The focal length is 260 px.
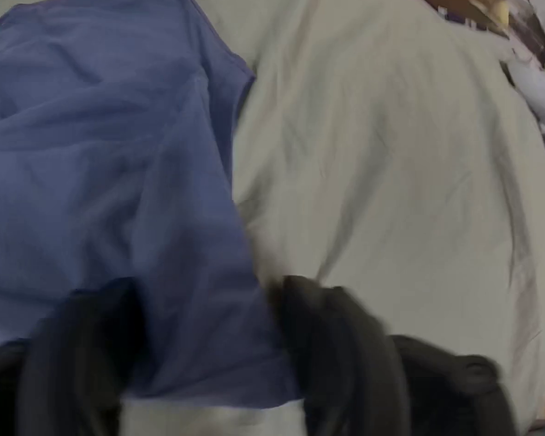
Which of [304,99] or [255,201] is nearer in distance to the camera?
[255,201]

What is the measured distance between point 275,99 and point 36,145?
153 mm

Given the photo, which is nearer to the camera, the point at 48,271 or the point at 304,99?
the point at 48,271

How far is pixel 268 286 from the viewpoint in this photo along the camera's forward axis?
0.12m

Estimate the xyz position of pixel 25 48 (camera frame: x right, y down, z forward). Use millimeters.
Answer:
(-205, -140, 118)

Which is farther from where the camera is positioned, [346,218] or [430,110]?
[430,110]

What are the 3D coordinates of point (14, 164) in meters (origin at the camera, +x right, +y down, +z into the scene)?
(-0.153, -0.025, 0.101)

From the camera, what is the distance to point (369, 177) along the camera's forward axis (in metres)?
0.14

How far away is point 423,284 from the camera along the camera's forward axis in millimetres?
127

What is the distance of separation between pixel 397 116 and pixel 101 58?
0.21 metres

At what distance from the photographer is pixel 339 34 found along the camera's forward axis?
6.98 inches

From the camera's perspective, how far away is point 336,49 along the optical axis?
6.68 inches

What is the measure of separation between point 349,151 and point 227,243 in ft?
0.27

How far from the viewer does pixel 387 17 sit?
205mm

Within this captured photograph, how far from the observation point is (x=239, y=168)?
0.13m

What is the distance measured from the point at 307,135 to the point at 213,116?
2.10 inches

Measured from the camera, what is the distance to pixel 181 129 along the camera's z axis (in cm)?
12.8

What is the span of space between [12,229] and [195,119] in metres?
0.12

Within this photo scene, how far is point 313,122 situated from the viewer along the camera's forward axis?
0.14m

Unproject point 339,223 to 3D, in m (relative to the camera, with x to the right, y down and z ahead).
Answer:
(0.033, 0.003, 0.128)

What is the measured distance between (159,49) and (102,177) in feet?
0.33
